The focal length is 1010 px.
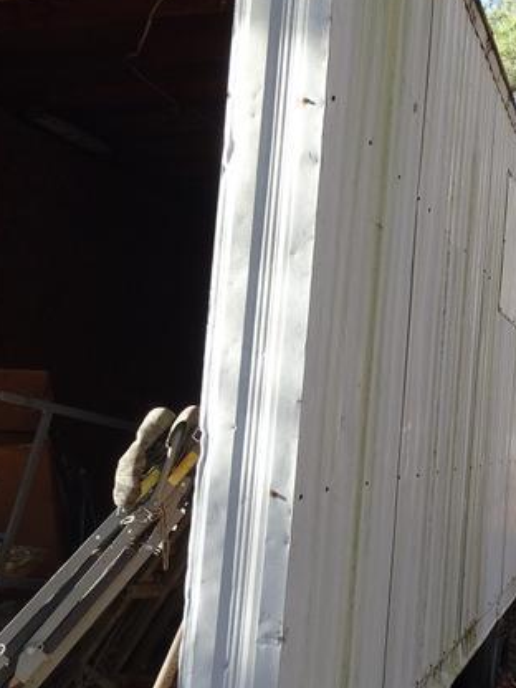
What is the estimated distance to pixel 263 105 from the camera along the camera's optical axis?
2202 millimetres

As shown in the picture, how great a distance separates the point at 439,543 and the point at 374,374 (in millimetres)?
1132

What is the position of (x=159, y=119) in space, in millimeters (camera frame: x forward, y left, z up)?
(6328, 603, 1385)

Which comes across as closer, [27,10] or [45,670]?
[45,670]

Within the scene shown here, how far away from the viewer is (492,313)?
4.24m

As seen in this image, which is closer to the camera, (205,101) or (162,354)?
(205,101)

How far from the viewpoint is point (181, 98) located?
19.1 feet

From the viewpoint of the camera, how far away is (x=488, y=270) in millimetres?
4115

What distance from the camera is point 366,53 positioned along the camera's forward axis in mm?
2433

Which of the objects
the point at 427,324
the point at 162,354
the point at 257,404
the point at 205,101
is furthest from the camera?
the point at 162,354

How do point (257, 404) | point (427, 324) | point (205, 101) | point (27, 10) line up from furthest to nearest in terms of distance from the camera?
point (205, 101) → point (27, 10) → point (427, 324) → point (257, 404)

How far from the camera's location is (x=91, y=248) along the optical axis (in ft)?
23.1

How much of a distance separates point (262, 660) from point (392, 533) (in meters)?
0.94

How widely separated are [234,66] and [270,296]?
536 millimetres

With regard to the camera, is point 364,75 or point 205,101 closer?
point 364,75

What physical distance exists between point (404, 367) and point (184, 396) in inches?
171

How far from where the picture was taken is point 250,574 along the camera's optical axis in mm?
2040

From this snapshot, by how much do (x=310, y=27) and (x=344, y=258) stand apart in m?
0.51

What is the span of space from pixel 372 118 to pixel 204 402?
865mm

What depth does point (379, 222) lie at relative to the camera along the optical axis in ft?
8.47

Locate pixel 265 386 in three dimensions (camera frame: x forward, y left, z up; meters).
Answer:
(2.09, -0.02, -0.09)

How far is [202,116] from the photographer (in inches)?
242

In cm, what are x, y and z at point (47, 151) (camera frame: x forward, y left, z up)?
(656, 134, 122)
